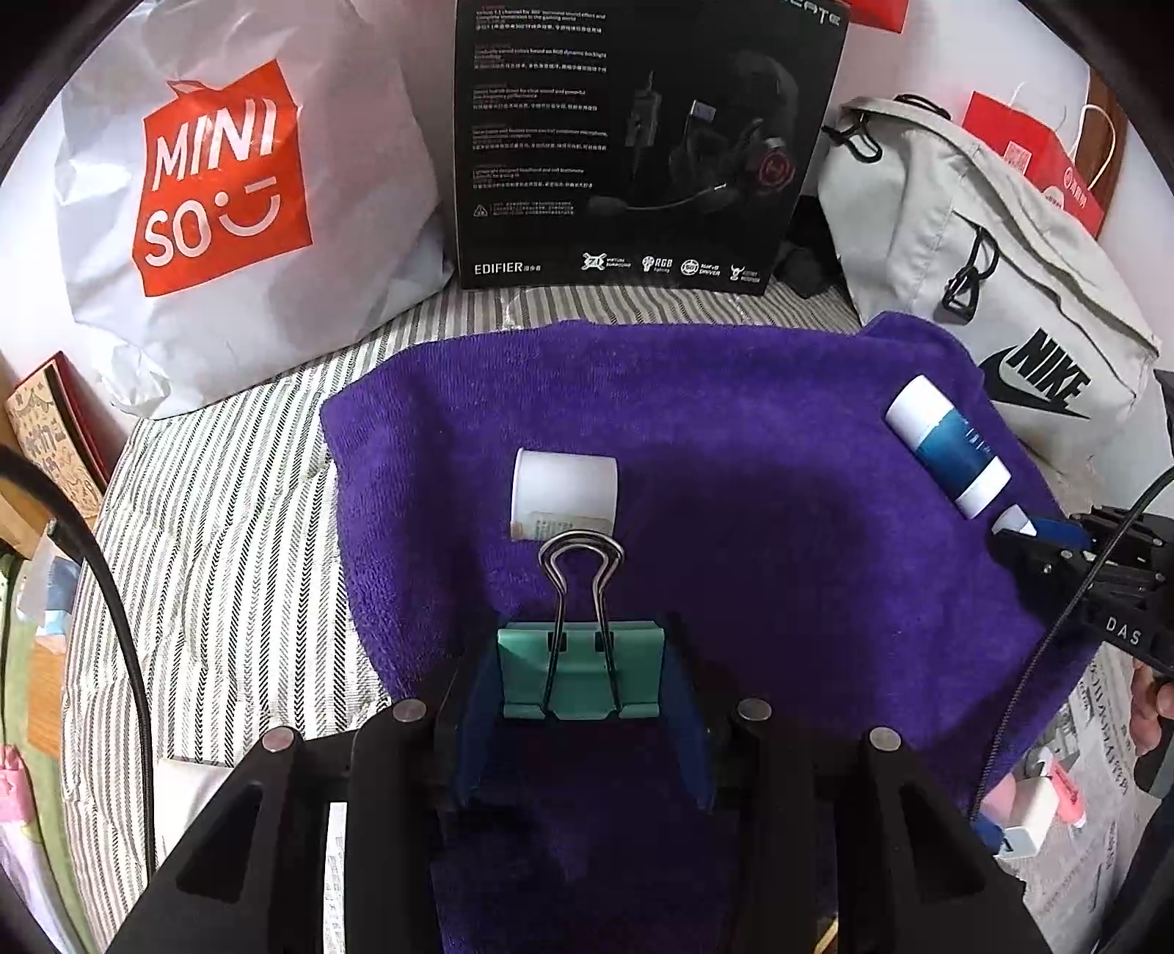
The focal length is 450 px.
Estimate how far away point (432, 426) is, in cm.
14.9
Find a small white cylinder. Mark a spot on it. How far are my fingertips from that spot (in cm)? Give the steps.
Where the fingertips would meet: at (579, 627), depth ≈ 13.1 cm
Small white cylinder: at (565, 495), depth ≈ 13.2 cm
Ahead = object depth - fingertip depth = 13.2 - 13.1 = 0.1 cm
Right of the fingertips ≈ -0.4 cm
Down from the fingertips ≈ -3.9 cm
Distance = √(ahead² + right² + down²) = √(0.1² + (-0.4)² + (-3.9)²) = 3.9 cm
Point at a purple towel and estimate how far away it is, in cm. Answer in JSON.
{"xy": [734, 477], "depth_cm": 17.4}
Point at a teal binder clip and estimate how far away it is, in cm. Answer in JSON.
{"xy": [581, 671], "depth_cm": 10.6}
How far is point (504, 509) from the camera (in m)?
0.15
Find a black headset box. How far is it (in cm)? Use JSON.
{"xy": [638, 139], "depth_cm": 17.7}
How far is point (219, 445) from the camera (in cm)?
17.0
